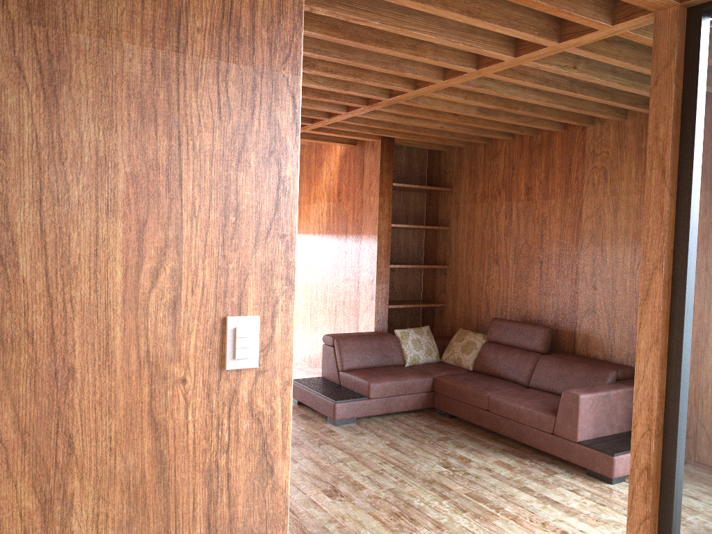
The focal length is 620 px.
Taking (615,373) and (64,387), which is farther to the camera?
(615,373)

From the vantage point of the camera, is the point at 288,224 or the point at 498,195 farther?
the point at 498,195

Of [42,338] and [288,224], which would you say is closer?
[42,338]

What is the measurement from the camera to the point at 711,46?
2303mm

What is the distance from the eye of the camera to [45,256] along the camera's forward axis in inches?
48.8

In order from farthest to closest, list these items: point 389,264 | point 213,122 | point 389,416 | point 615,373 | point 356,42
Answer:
1. point 389,264
2. point 389,416
3. point 615,373
4. point 356,42
5. point 213,122

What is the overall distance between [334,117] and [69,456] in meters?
3.71

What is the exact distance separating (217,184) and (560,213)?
3.96 meters

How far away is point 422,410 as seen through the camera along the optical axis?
505 cm

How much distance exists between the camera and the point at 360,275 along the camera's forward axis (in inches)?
232

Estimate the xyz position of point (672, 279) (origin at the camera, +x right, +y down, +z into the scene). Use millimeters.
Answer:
(1191, 36, 2400)

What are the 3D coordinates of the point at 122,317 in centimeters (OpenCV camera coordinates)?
(-52, 10, 132)

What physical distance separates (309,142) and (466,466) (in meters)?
4.22

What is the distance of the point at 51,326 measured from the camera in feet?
4.11

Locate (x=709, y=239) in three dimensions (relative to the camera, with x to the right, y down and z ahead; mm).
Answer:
(1284, -116, 2305)

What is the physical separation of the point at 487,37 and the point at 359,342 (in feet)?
9.50

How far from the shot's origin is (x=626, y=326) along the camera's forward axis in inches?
173

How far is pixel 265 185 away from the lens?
1476 mm

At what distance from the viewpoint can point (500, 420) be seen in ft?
14.2

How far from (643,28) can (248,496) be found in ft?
8.16

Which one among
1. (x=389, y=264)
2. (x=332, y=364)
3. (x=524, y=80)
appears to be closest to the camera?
(x=524, y=80)

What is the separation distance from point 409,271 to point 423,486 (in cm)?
313

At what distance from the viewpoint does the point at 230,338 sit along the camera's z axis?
1.44 metres
